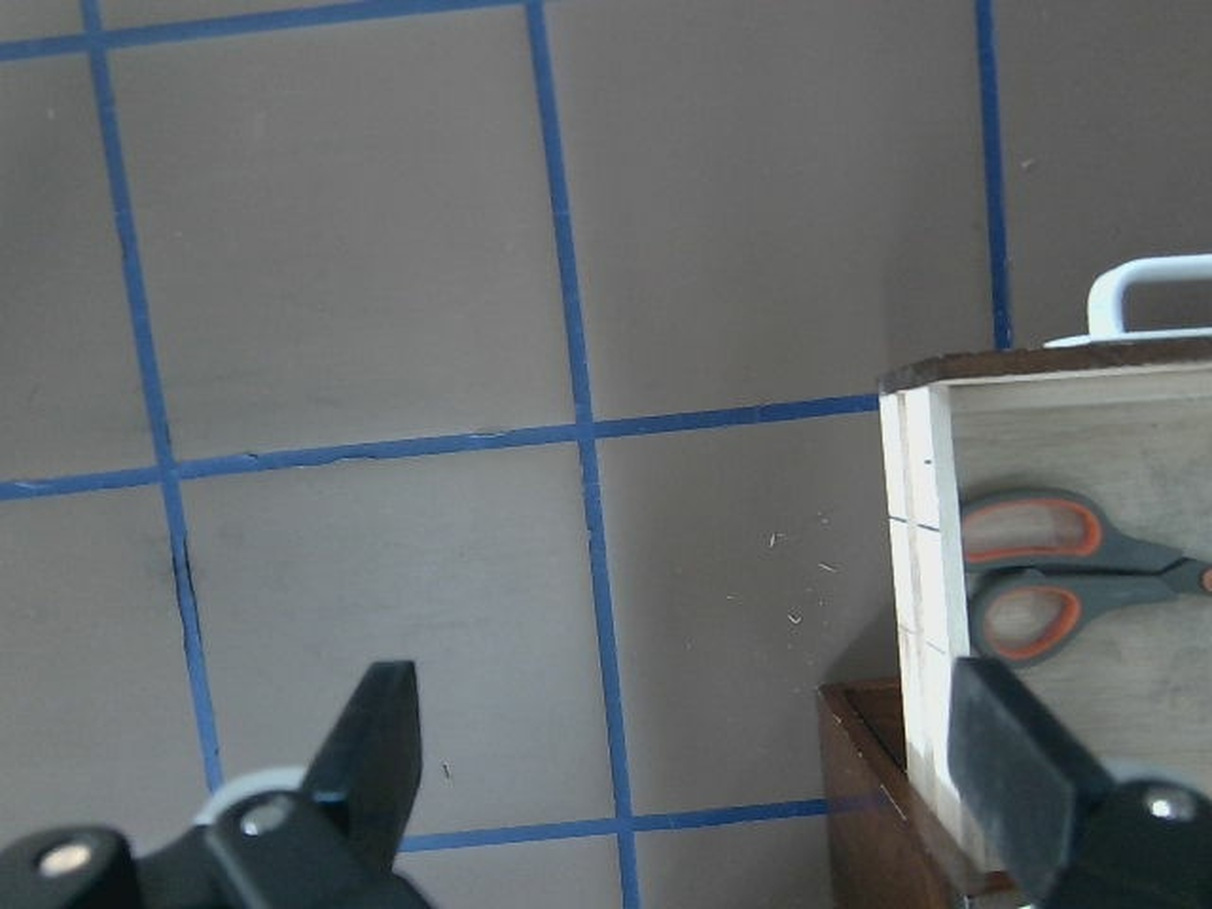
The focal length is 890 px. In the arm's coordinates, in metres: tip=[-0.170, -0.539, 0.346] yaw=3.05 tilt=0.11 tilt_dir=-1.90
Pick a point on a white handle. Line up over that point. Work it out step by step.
White handle: pixel (1105, 307)
Spot straight below the gripper: (640, 461)
Offset right in the image ≈ 0.184 m
Offset up in the image ≈ 0.074 m
Image right, in the arm's axes = (cos(yaw), sin(yaw)) = (cos(3.05), sin(3.05)) = (-0.996, 0.091)
Image up, in the arm's axes = (-sin(yaw), cos(yaw)) = (-0.091, -0.996)
Move = offset right * image right + offset up * image up = 0.184 * (-0.996, 0.091) + 0.074 * (-0.091, -0.996) = (-0.190, -0.057) m
Goal = tip + move = (-0.170, -0.539) + (-0.190, -0.057) = (-0.360, -0.596) m
Length of the move = sqrt((-0.190)^2 + (-0.057)^2) = 0.198 m
Lined up before moving (within 0.02 m)? 0.198 >= 0.02, so no
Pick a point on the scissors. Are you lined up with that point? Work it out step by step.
Scissors: pixel (1063, 567)
Spot straight below the gripper: (640, 461)
Offset right in the image ≈ 0.180 m
Offset up in the image ≈ -0.036 m
Image right, in the arm's axes = (cos(yaw), sin(yaw)) = (cos(3.05), sin(3.05)) = (-0.996, 0.091)
Image up, in the arm's axes = (-sin(yaw), cos(yaw)) = (-0.091, -0.996)
Move = offset right * image right + offset up * image up = 0.180 * (-0.996, 0.091) + (-0.036) * (-0.091, -0.996) = (-0.176, 0.052) m
Goal = tip + move = (-0.170, -0.539) + (-0.176, 0.052) = (-0.346, -0.487) m
Length of the move = sqrt((-0.176)^2 + 0.052^2) = 0.184 m
Lined up (within 0.02 m)? 0.184 >= 0.02, so no
